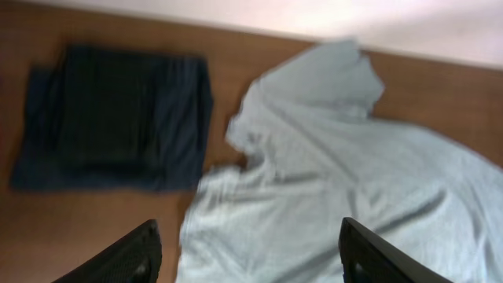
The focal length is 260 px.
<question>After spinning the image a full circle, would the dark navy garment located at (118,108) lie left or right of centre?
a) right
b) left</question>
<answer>b</answer>
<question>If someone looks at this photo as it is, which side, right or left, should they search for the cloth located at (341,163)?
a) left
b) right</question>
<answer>b</answer>
